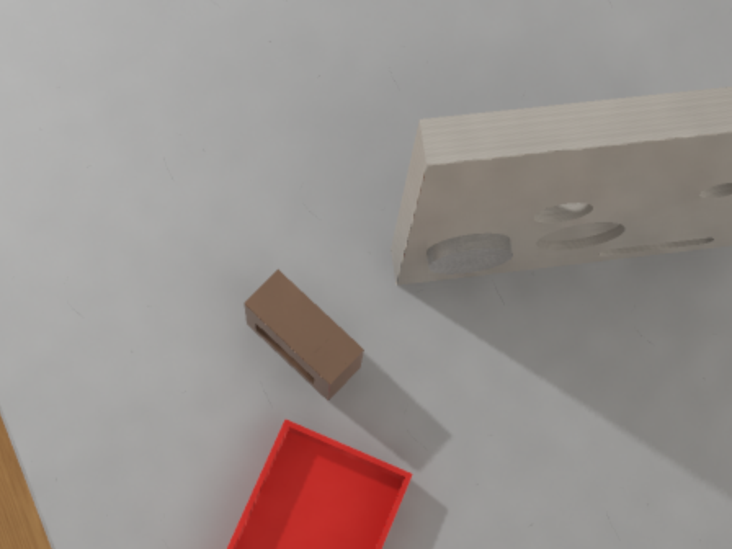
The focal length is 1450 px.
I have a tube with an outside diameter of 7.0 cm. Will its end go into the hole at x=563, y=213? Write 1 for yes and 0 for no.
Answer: 0
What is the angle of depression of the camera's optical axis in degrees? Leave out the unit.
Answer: 74
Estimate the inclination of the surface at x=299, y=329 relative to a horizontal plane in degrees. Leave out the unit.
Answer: 0
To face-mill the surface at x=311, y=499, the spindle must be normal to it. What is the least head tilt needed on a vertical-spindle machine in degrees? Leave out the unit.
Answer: 0
